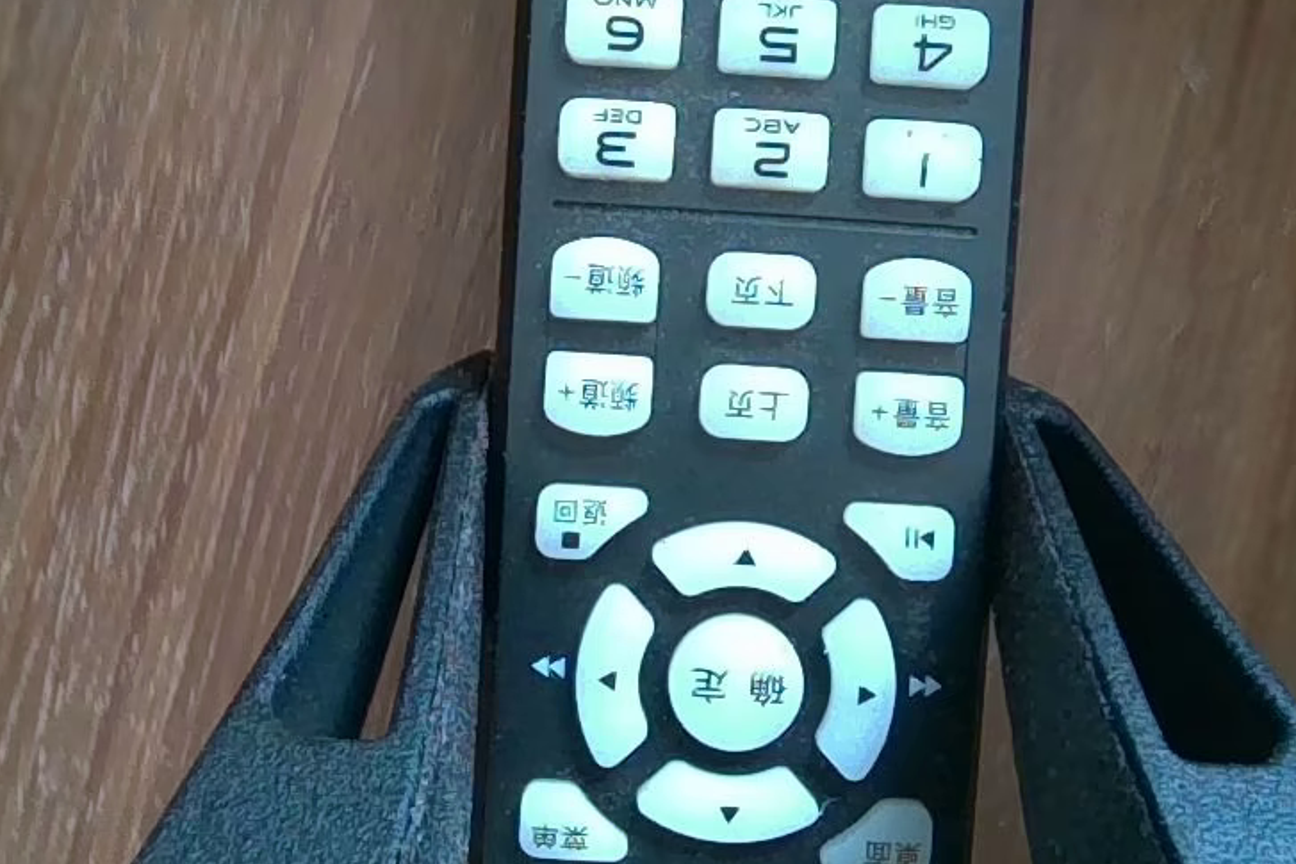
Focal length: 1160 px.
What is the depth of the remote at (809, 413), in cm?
9.5
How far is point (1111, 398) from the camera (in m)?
0.148
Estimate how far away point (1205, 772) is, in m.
0.069
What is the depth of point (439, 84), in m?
0.146
